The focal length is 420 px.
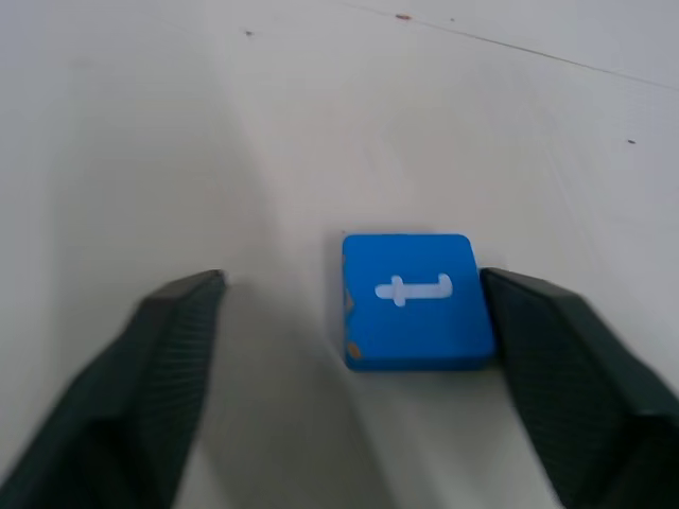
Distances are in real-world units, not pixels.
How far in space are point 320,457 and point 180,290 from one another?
4.3 cm

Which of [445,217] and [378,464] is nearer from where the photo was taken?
[378,464]

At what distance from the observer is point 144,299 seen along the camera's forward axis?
75 millimetres

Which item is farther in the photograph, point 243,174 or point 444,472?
point 243,174

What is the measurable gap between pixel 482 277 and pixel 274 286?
0.164ft

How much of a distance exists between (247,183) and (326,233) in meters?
0.03

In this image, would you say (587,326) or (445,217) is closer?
(587,326)

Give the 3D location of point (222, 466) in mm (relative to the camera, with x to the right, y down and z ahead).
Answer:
(-21, 41, 79)

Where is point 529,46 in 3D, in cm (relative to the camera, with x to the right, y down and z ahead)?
(7.6, -8.1, 16.1)

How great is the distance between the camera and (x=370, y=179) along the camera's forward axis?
121 mm

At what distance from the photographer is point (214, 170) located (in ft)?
0.39

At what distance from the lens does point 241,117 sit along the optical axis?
13.1 cm

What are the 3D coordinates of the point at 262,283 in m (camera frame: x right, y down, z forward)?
(-0.018, 0.007, 0.104)

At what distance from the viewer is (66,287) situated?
9.9 centimetres

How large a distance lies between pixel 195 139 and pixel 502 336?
10.1cm

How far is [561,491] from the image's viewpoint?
69mm

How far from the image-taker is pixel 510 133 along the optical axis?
13.5cm

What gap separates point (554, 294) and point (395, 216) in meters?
0.05

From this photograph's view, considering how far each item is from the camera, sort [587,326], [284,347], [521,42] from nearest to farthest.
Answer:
1. [587,326]
2. [284,347]
3. [521,42]

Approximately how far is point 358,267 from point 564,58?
13.0 cm

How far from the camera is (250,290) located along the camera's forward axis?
4.05 inches

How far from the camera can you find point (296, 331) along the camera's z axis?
0.10m

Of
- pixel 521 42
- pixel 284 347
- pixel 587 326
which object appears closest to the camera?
pixel 587 326
